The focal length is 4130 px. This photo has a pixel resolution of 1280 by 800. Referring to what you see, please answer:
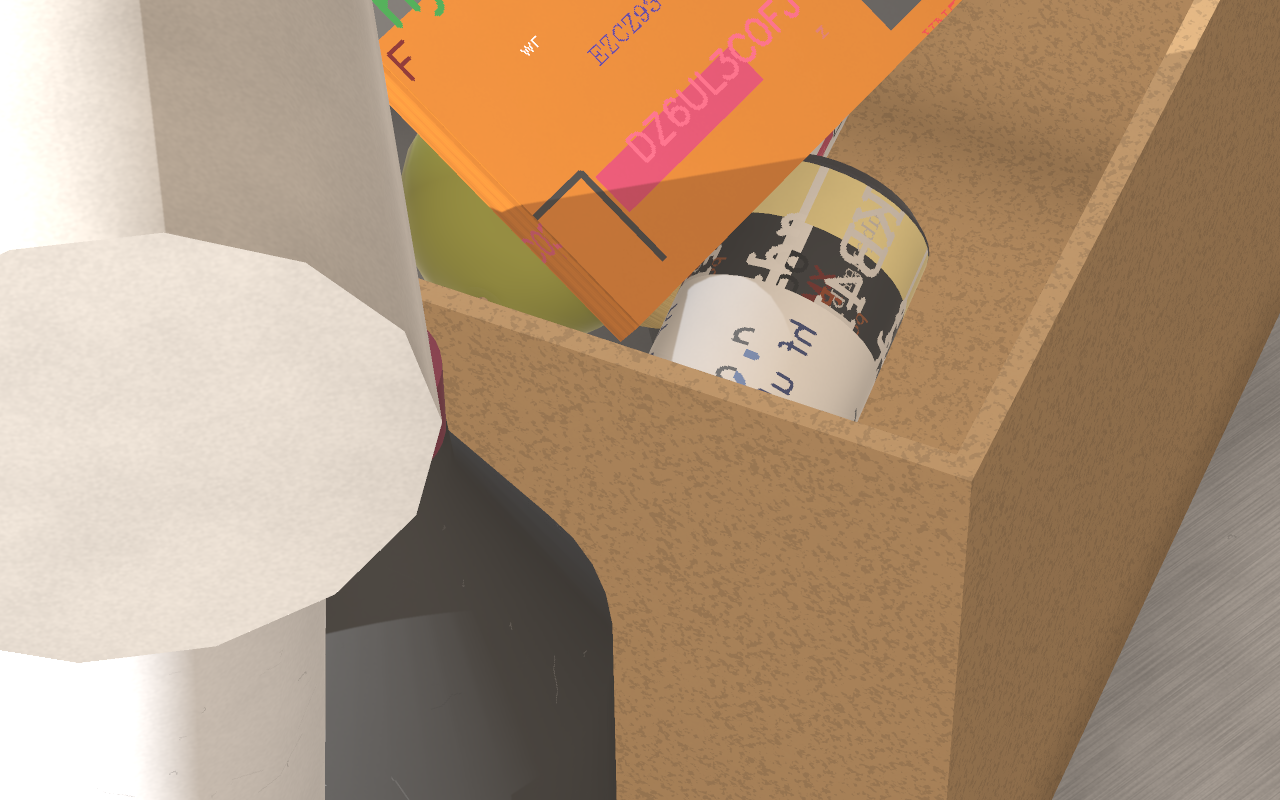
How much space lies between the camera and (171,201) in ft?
1.59

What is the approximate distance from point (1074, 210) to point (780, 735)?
0.30 meters

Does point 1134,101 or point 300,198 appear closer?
point 300,198

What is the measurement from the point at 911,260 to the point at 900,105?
0.19 meters

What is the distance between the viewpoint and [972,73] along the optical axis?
117.6 centimetres

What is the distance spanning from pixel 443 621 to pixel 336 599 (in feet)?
0.07

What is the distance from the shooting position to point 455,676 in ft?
2.46

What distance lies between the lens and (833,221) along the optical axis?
998 millimetres

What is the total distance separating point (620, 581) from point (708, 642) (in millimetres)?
24

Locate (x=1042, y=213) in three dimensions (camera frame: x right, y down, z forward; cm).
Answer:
(11.5, -5.3, 117.6)

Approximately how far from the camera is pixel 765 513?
86.4 centimetres

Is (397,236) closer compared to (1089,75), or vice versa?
(397,236)

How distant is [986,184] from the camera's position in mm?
1184

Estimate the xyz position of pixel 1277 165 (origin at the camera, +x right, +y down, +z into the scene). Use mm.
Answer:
(165, -61, 1069)

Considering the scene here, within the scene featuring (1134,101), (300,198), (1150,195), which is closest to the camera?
(300,198)

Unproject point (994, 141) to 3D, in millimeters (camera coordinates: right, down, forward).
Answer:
(102, -75, 1192)

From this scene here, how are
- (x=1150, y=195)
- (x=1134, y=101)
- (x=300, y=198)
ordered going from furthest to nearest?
(x=1134, y=101) → (x=1150, y=195) → (x=300, y=198)

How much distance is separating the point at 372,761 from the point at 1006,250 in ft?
1.49

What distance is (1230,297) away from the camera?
41.87 inches

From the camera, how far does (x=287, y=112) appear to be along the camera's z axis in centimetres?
50.5

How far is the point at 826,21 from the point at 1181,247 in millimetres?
99

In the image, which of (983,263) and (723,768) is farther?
(983,263)

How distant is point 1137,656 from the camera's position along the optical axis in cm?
107.5
